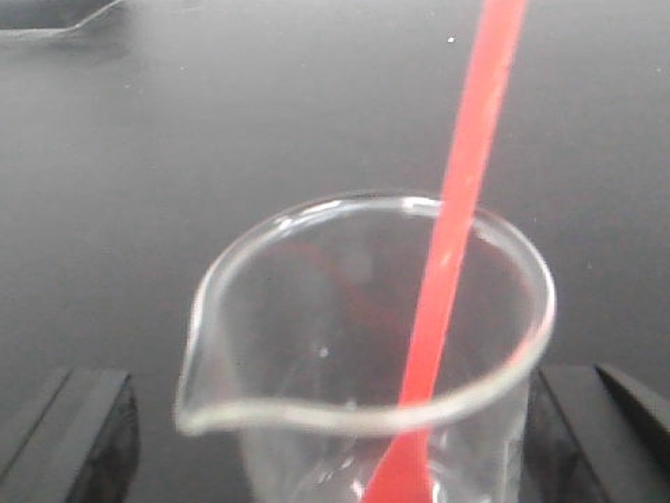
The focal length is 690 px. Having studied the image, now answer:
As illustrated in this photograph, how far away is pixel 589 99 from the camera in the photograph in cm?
34.1

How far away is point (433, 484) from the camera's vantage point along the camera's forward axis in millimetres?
126

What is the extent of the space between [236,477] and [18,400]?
3.47 inches

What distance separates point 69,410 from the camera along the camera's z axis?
3.77 inches

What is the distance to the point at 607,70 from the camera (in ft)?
1.213

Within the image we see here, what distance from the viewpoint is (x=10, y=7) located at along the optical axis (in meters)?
0.507

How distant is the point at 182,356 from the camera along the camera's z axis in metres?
0.204

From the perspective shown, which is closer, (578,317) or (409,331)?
(409,331)

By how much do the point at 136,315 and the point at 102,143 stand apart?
0.157 metres

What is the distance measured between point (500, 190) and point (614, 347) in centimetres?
9.5

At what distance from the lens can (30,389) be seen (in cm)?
21.5

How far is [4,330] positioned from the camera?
23.3cm

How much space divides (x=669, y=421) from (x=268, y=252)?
96 millimetres

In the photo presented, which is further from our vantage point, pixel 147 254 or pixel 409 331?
pixel 147 254

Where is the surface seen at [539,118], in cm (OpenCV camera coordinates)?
(9.7, -6.4, 32.9)

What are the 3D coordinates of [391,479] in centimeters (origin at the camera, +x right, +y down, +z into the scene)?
(1.0, 4.1, 12.7)

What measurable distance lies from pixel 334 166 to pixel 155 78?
0.183 m

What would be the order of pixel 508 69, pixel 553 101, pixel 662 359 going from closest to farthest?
1. pixel 662 359
2. pixel 553 101
3. pixel 508 69

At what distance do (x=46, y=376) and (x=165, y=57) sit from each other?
29.1 centimetres

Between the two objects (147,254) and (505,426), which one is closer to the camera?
(505,426)

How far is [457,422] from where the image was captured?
95 mm

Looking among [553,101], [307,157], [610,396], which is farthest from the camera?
[553,101]

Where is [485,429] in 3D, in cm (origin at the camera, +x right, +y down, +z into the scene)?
(2.2, 2.6, 10.1)
